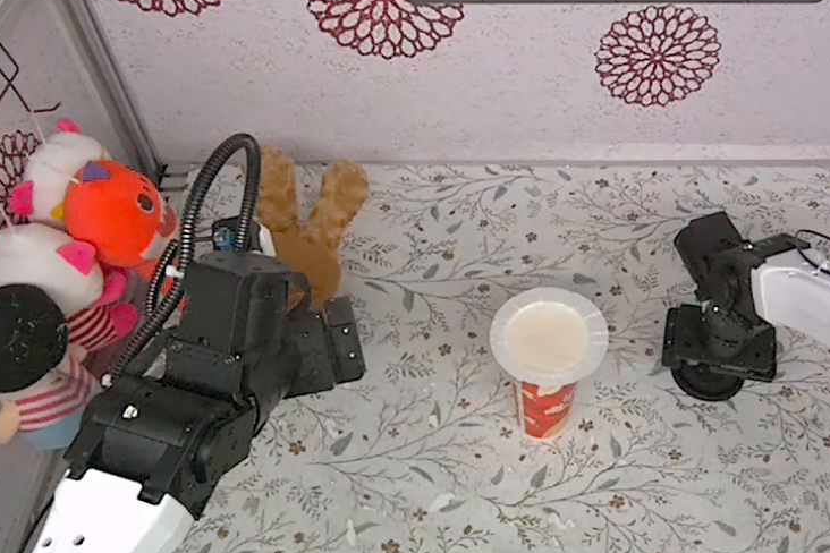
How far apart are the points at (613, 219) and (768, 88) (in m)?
0.285
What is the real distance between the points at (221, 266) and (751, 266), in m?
0.444
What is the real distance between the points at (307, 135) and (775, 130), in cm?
69.6
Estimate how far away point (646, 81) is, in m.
1.187
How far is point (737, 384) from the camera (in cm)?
100.6
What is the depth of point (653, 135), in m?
1.259
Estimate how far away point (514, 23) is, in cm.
110.4
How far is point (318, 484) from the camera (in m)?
0.932
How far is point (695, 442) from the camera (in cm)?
96.6
